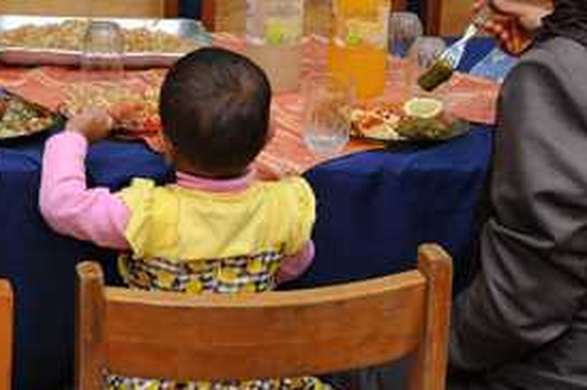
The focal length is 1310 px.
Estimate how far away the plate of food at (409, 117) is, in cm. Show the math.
Opposite edges: (350, 128), (468, 121)
Actual size ≈ 17.6 cm
Size in the image = √((468 - 350)² + (128 - 121)²) = 118 px
Depth = focal length × actual size / size in the image = 1310 × 17.6 / 118 = 195.4 cm
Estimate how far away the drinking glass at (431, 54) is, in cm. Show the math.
Opposite edges: (426, 35), (426, 68)
Actual size ≈ 5.6 cm
Size in the image = 68 - 35 = 33 px
Depth = focal length × actual size / size in the image = 1310 × 5.6 / 33 = 222.3 cm
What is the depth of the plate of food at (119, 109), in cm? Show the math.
Opposite edges: (64, 108), (158, 108)
Actual size ≈ 14.0 cm
Size in the image = 158 - 64 = 94 px
Depth = focal length × actual size / size in the image = 1310 × 14.0 / 94 = 195.1 cm
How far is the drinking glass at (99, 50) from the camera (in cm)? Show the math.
Opposite edges: (102, 20), (102, 80)
Actual size ≈ 9.9 cm
Size in the image = 80 - 20 = 60 px
Depth = focal length × actual size / size in the image = 1310 × 9.9 / 60 = 216.2 cm
